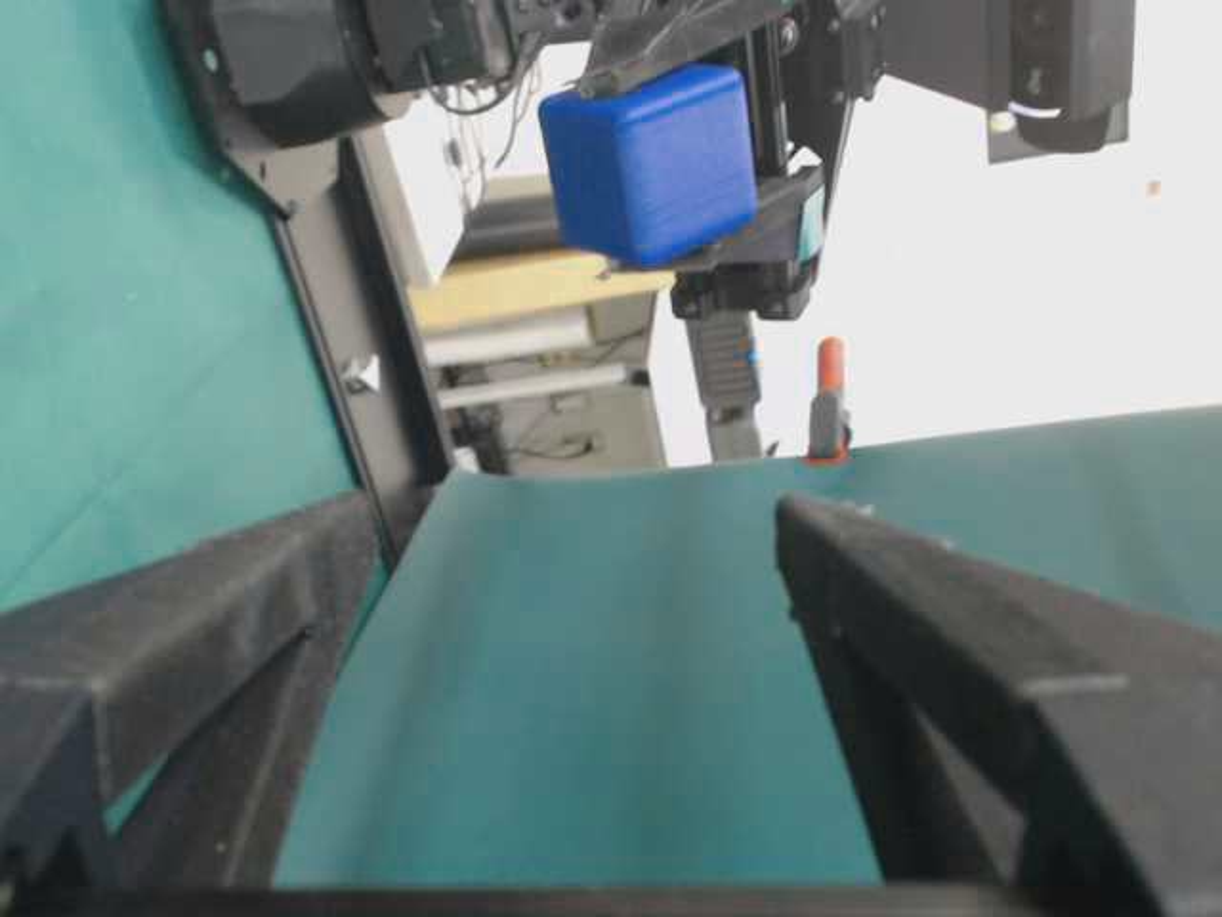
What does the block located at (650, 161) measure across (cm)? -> 5.2 cm.
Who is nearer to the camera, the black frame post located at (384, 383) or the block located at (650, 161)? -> The block.
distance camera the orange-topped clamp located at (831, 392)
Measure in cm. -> 91.8 cm.
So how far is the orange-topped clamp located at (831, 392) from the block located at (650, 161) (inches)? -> 25.1 in.
